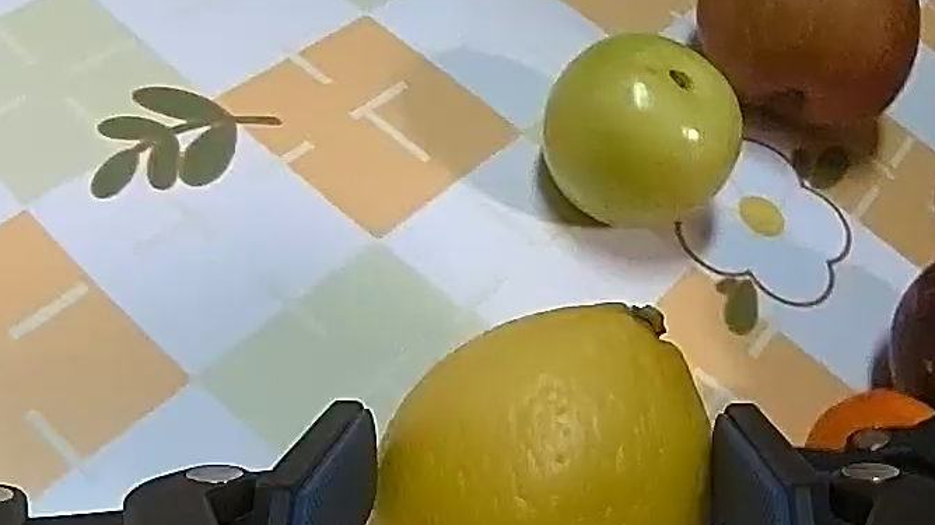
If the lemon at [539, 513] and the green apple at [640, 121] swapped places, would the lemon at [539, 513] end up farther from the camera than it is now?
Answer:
yes
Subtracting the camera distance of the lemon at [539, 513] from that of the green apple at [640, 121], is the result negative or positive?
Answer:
positive
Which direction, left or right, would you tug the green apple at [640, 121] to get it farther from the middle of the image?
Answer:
right
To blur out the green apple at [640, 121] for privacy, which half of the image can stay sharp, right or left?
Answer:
left
